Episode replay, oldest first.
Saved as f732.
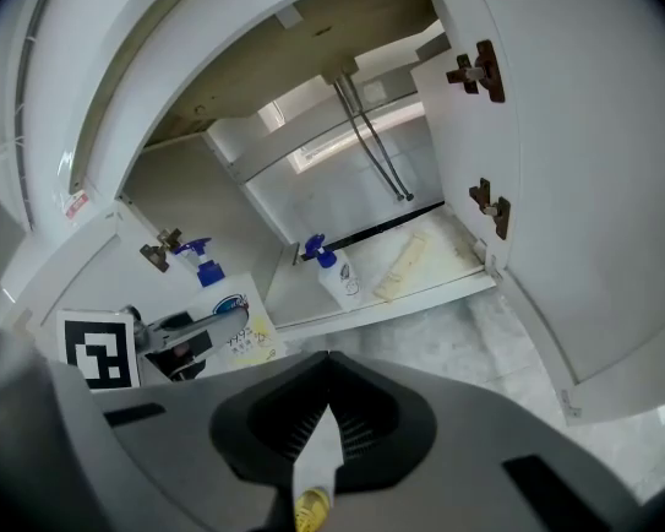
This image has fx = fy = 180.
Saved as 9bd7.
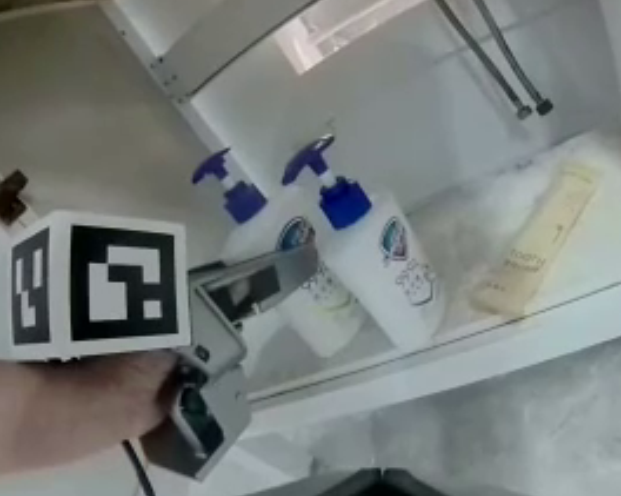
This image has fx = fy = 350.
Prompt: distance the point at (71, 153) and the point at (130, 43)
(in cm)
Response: approx. 26.8 centimeters

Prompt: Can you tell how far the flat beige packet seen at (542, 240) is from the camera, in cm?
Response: approx. 24.6 centimeters

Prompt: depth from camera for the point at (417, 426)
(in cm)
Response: approx. 44.7 centimeters

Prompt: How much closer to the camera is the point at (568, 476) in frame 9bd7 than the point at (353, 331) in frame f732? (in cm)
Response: 31.3 centimeters

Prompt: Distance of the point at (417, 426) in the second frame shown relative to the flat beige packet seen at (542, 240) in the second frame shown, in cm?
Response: approx. 33.2 centimeters

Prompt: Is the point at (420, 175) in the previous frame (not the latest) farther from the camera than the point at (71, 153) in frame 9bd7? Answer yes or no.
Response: yes

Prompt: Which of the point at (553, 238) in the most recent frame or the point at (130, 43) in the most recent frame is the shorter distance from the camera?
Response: the point at (553, 238) in the most recent frame

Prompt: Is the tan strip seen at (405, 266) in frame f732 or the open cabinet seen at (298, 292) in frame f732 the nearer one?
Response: the tan strip

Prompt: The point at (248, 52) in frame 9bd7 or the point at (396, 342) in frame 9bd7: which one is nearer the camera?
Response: the point at (396, 342) in frame 9bd7

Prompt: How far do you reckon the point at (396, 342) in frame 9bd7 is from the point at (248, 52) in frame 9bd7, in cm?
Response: approx. 50.6 centimeters

